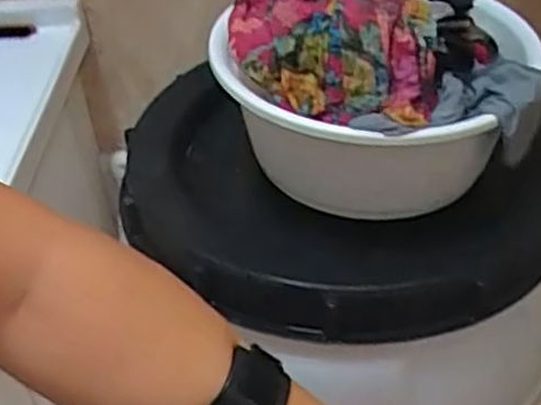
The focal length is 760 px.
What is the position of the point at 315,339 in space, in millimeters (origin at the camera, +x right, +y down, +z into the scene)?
(43, 128, 729)

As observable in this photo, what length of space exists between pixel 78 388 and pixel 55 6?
0.787 metres

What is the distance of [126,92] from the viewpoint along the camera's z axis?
1142 mm

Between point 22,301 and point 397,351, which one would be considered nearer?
point 22,301

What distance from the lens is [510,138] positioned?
0.692m

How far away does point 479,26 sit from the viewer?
0.768 m

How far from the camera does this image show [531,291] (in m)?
0.740

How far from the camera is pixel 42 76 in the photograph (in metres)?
1.118

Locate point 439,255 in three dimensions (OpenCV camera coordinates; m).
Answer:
(0.173, 0.054, 0.775)

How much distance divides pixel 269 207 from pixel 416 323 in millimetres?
217

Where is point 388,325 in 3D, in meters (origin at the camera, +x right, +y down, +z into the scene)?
(0.111, 0.115, 0.715)

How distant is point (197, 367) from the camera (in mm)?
400

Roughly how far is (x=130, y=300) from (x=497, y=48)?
55.6 centimetres

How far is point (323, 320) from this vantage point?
0.715m

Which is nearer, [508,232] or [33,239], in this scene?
[33,239]

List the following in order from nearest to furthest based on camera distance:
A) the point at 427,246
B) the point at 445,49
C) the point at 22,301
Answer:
the point at 22,301
the point at 445,49
the point at 427,246

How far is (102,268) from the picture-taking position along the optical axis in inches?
15.35

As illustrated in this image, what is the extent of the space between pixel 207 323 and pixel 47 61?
2.607ft

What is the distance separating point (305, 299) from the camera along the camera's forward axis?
2.319ft

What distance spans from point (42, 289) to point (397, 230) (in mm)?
477

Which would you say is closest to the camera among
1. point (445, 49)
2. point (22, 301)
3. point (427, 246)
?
point (22, 301)

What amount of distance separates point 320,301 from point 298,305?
0.079ft

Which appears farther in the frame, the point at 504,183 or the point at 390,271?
the point at 390,271
